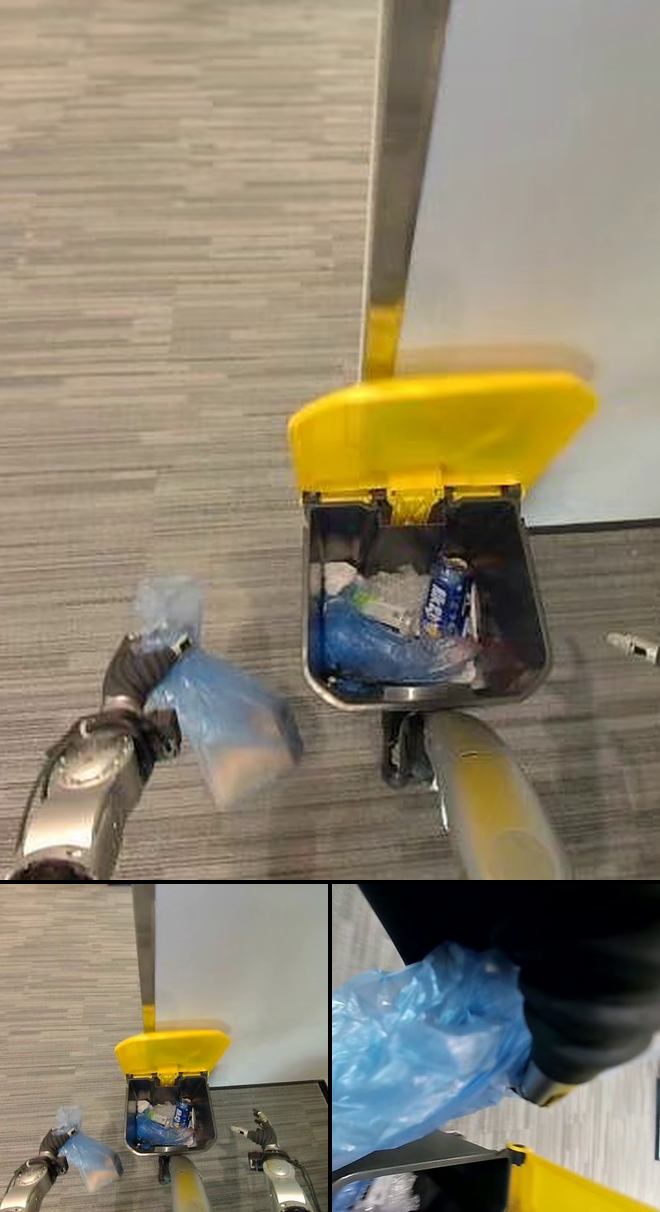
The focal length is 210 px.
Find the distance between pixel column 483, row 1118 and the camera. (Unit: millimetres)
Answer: 810 millimetres
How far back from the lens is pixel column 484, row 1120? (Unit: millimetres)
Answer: 811 millimetres
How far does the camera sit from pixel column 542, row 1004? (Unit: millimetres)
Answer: 62 millimetres
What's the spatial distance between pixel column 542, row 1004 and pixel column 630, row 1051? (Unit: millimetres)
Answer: 29 millimetres
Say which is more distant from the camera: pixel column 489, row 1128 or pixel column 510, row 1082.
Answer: Pixel column 489, row 1128
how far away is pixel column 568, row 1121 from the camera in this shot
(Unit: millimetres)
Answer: 1068 millimetres
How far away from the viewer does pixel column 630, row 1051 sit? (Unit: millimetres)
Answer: 61 millimetres
